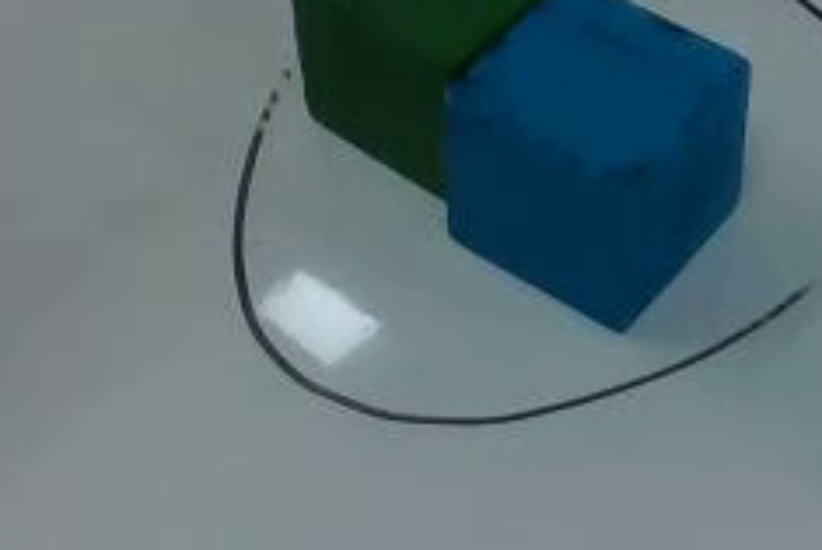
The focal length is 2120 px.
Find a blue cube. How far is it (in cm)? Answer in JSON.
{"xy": [596, 131], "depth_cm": 45.5}
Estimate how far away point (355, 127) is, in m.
0.511
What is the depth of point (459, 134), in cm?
47.2
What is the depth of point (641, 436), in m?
0.465
